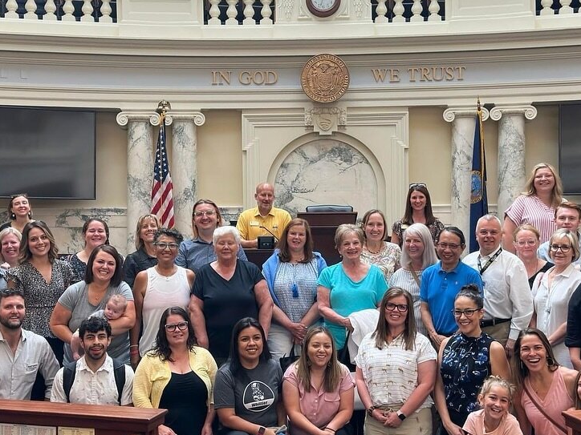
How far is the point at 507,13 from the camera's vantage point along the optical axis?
10277mm

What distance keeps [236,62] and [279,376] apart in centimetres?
640

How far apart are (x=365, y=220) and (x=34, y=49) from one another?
6.01m

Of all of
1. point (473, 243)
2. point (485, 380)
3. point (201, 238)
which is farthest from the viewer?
point (473, 243)

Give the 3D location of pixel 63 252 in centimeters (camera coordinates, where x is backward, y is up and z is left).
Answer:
(-1070, -46, 294)

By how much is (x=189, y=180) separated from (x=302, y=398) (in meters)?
5.96

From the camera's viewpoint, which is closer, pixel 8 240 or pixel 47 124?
pixel 8 240

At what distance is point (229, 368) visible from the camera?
15.5 ft

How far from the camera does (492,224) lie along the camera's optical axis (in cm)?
508

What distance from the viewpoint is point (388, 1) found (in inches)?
421

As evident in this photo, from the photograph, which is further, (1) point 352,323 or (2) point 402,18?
(2) point 402,18

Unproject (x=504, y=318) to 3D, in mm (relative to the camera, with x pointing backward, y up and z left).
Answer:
(-5053, -617, -1302)

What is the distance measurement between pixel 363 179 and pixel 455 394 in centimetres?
611

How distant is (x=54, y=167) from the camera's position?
10.4m

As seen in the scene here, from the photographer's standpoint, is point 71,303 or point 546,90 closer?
point 71,303

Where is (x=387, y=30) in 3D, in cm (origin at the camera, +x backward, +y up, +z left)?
(-1037, 234, -120)

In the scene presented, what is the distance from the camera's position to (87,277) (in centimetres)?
503

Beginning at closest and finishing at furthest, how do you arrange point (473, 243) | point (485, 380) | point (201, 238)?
point (485, 380) < point (201, 238) < point (473, 243)

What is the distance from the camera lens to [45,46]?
1018 cm

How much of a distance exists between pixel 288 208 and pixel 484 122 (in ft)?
8.84

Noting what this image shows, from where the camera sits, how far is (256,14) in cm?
1098

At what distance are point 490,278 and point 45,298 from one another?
8.97ft

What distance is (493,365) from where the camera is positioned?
177 inches
